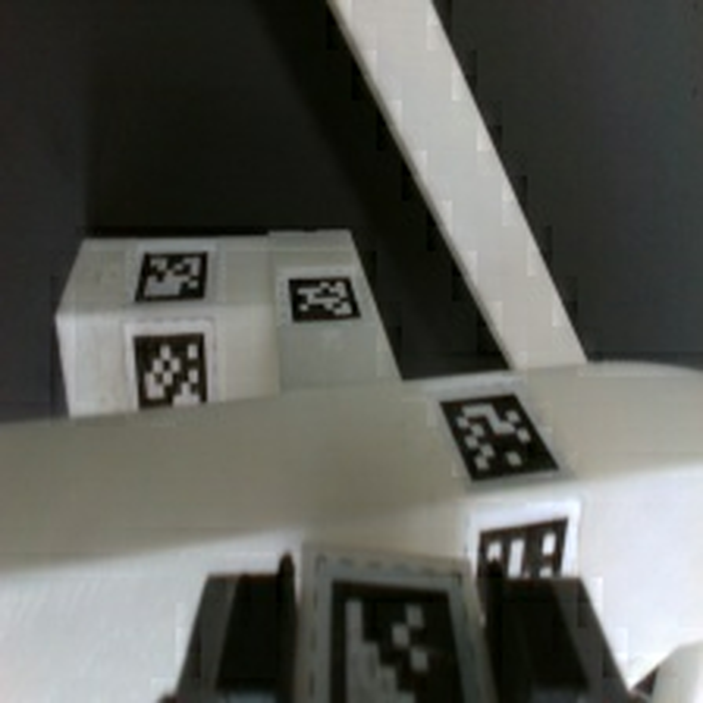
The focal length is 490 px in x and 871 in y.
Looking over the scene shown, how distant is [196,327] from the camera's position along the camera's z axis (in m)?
0.134

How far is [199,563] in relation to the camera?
0.079m

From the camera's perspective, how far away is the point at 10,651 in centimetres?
7.4

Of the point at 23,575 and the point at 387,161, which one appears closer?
the point at 23,575

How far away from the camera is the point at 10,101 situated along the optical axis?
0.150 metres

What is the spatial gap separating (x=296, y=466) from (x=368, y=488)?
14mm

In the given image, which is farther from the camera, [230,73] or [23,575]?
[230,73]

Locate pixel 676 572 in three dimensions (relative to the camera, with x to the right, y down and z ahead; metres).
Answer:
(0.070, 0.028, 0.108)

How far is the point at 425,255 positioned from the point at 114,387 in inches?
4.31

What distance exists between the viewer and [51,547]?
0.075 m

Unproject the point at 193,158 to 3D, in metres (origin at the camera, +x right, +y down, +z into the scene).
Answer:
(-0.054, -0.035, 0.165)

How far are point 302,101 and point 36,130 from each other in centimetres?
8.3

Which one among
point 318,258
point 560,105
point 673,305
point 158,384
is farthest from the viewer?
point 673,305

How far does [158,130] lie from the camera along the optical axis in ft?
0.528

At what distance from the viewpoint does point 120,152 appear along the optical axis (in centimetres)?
16.0

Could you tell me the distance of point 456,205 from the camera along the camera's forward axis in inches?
5.89

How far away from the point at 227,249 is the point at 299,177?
0.032m

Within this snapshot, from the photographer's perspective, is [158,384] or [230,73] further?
[230,73]

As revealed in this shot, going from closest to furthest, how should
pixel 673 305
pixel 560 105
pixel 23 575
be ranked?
pixel 23 575
pixel 560 105
pixel 673 305

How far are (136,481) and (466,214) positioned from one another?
0.103m

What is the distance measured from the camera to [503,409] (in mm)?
111

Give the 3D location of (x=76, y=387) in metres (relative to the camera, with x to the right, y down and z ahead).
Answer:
(-0.073, 0.006, 0.130)
